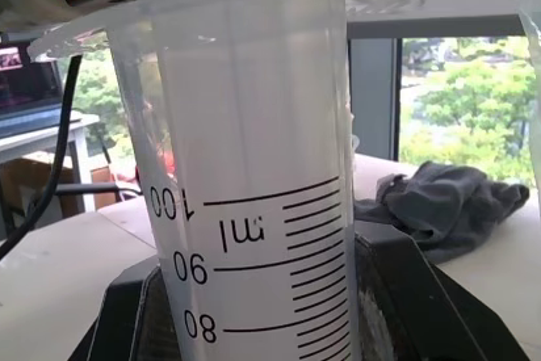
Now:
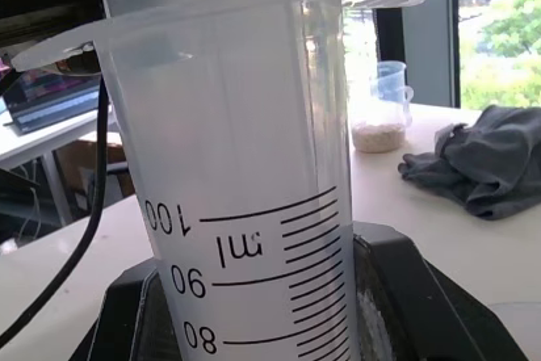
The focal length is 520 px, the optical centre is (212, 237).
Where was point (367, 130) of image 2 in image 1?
hidden
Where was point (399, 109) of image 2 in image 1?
hidden
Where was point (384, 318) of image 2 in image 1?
on the gripper
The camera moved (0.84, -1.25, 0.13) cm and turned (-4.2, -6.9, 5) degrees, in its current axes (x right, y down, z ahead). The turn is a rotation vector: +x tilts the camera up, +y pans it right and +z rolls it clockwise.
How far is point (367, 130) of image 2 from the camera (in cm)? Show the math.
Match in image 1: hidden, so can't triangulate
Depth by eye ≈ 61.1 cm
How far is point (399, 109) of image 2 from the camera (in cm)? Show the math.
Match in image 1: hidden, so can't triangulate
Depth by eye ≈ 62.5 cm
